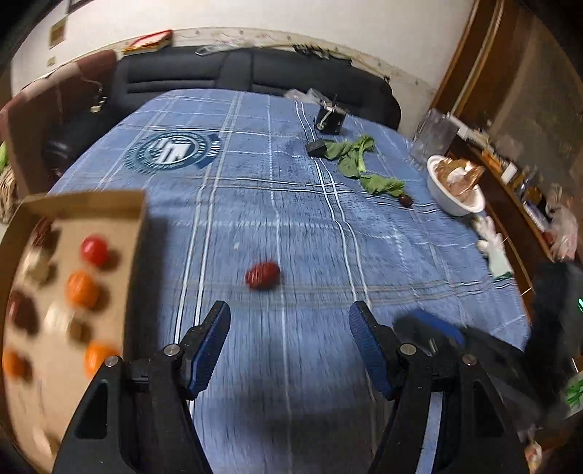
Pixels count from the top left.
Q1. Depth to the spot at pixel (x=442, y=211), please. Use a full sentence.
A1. In this image, the depth of the spot at pixel (x=442, y=211) is roughly 34.6 cm.

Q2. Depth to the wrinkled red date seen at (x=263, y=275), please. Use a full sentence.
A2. In this image, the depth of the wrinkled red date seen at (x=263, y=275) is roughly 18.2 cm.

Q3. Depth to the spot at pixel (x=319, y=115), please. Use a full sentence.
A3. In this image, the depth of the spot at pixel (x=319, y=115) is roughly 40.4 cm.

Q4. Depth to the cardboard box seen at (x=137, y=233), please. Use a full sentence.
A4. In this image, the depth of the cardboard box seen at (x=137, y=233) is roughly 15.0 cm.

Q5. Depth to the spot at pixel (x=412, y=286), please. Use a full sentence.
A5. In this image, the depth of the spot at pixel (x=412, y=286) is roughly 23.1 cm.

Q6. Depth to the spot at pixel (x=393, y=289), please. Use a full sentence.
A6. In this image, the depth of the spot at pixel (x=393, y=289) is roughly 22.2 cm.

